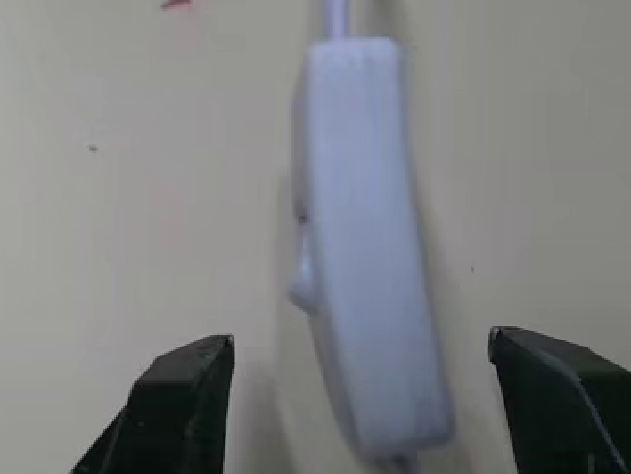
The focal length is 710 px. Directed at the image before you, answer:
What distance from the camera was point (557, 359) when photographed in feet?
0.27

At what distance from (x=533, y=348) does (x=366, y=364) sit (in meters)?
0.02

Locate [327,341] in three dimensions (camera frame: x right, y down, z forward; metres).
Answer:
(0.002, 0.015, 0.101)

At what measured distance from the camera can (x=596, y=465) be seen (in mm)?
69

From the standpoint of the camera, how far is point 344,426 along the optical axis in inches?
4.02

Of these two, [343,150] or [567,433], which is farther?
[343,150]

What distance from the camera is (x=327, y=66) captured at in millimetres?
101

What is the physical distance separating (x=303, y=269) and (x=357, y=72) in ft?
0.10

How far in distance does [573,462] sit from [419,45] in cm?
9.5

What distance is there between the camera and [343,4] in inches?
5.66

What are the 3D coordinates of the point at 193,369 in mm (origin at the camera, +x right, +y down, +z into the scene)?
(-14, 15, 81)

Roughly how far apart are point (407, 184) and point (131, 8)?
0.09 meters

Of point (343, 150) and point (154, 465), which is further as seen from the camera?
point (343, 150)

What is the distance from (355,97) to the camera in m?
0.10

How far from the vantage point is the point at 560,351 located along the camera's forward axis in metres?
0.09

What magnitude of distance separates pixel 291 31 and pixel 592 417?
10.3 cm

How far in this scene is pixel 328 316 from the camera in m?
0.10

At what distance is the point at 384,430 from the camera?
95 mm

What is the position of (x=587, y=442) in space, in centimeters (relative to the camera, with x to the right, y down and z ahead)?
(2.8, 2.1, 7.2)

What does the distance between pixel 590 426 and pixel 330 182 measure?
0.05 meters
